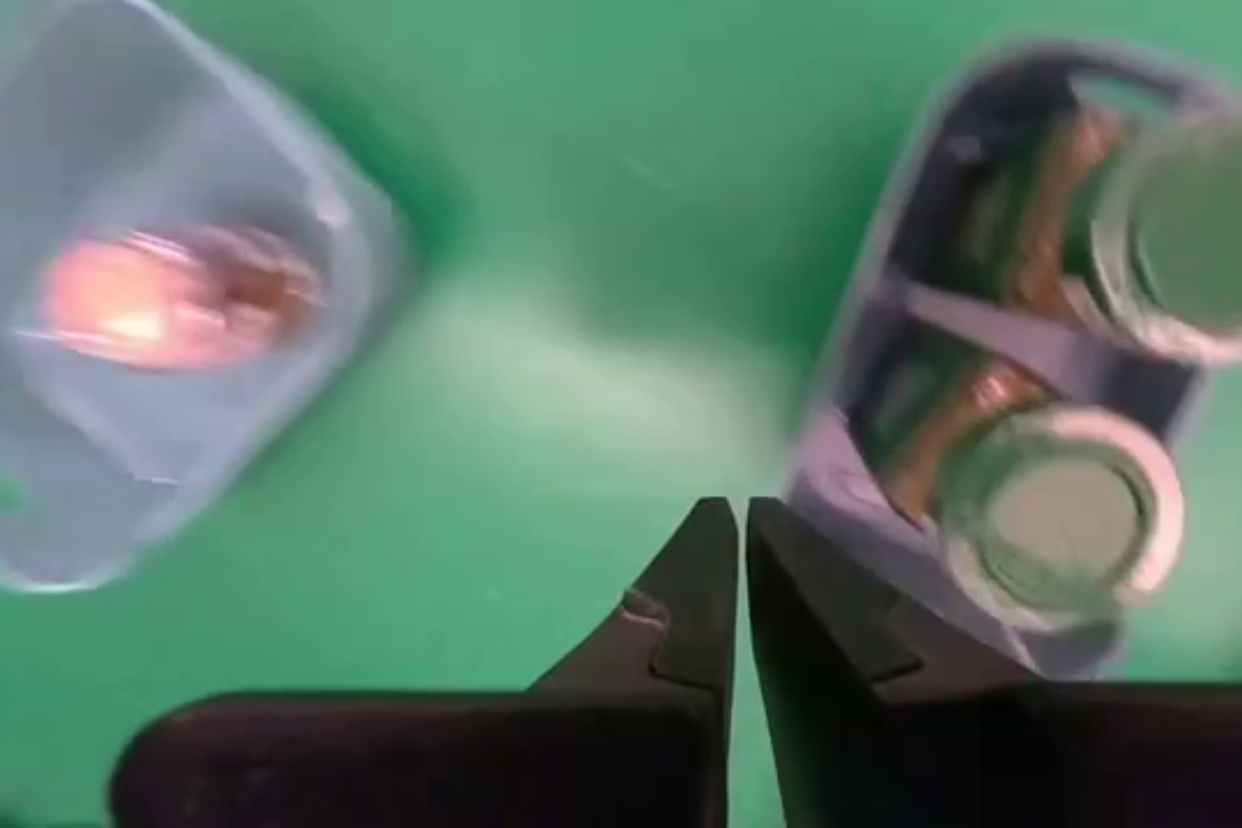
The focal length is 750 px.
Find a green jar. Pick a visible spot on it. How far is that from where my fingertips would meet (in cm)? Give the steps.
Where the fingertips would meet: pixel (752, 539), depth ~ 10.9 cm
Green jar: pixel (1162, 231), depth ~ 13.0 cm
Forward = object depth - fingertip depth = 13.0 - 10.9 = 2.1 cm
Right of the fingertips ~ 7.4 cm
Down from the fingertips ~ -5.0 cm
Straight-line distance = sqrt(forward**2 + right**2 + down**2) = sqrt(2.1**2 + 7.4**2 + (-5.0)**2) = 9.2 cm
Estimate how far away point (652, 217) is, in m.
0.244
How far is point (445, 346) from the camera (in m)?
0.258
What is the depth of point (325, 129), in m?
0.245
